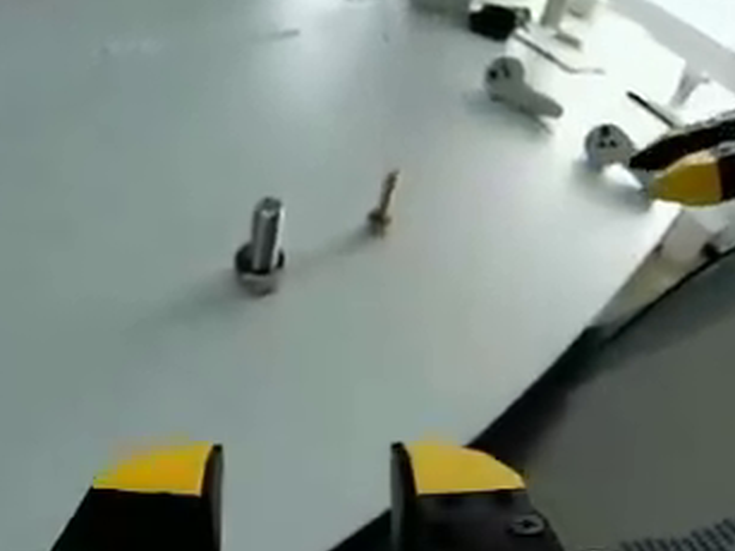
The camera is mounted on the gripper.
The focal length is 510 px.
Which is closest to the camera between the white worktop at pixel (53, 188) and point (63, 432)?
Point (63, 432) sits closer.

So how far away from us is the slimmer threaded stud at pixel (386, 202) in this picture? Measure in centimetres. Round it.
Somewhere near 41 cm.

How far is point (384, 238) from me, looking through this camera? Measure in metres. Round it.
Approximately 0.42 m.

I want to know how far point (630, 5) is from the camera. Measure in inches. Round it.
About 85 in.

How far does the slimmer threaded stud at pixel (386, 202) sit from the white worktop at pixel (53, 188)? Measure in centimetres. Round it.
approx 28 cm

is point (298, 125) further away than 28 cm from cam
yes

